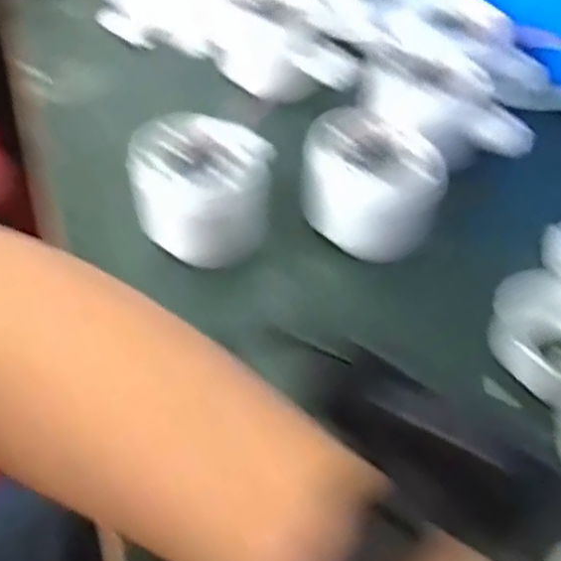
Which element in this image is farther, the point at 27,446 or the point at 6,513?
the point at 6,513

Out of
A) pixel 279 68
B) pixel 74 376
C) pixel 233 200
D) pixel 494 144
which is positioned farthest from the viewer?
pixel 279 68

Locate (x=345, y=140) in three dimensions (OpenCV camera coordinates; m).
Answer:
(0.033, -0.073, 0.372)

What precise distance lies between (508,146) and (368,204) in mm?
108

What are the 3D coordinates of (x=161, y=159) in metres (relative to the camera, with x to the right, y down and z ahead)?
(-0.060, -0.061, 0.355)

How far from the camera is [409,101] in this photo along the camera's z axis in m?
0.41

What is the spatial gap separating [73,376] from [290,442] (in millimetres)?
62

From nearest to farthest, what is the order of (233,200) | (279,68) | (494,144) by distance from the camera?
(233,200) → (494,144) → (279,68)

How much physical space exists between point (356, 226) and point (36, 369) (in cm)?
22.5

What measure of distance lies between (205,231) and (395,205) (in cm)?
9.7

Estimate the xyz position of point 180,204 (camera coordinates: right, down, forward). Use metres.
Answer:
(-0.049, -0.038, 0.347)

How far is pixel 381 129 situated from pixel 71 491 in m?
0.26

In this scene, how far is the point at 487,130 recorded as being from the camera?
420 mm

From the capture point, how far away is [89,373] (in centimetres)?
19.3

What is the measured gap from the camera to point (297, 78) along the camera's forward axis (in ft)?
1.56

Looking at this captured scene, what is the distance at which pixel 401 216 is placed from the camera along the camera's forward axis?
0.37 metres

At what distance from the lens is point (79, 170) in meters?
0.46

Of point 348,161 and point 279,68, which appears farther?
point 279,68

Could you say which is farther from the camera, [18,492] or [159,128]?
[18,492]

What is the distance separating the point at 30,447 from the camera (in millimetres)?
194

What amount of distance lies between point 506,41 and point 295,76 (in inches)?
5.26

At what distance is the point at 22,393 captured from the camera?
190mm

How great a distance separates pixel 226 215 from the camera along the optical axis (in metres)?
0.35
